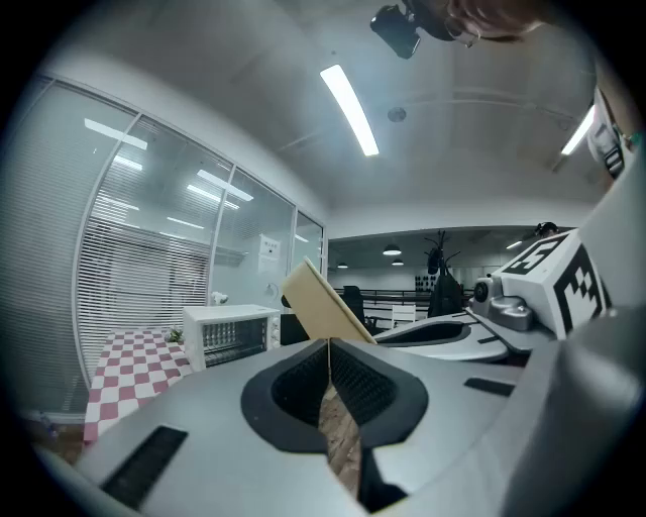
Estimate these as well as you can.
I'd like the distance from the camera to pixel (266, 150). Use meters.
1.71 metres from the camera.
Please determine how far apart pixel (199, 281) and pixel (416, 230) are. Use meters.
Somewhere around 2.85 metres.
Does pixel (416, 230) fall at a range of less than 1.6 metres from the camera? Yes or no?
No.
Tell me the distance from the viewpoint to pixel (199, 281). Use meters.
Maybe 1.06 metres.
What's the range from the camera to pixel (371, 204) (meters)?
It's 2.67 metres away.
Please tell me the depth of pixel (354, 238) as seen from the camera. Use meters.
2.82 metres.
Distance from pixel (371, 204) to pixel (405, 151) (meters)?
1.08 metres or so.
